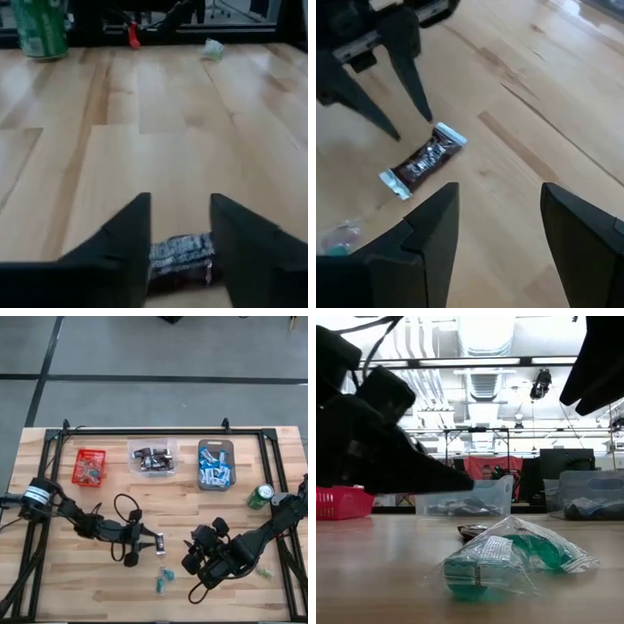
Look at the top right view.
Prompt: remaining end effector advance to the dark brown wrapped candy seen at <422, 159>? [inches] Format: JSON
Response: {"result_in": 5.2}

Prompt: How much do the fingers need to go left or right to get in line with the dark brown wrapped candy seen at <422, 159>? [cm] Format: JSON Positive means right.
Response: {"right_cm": -6.2}

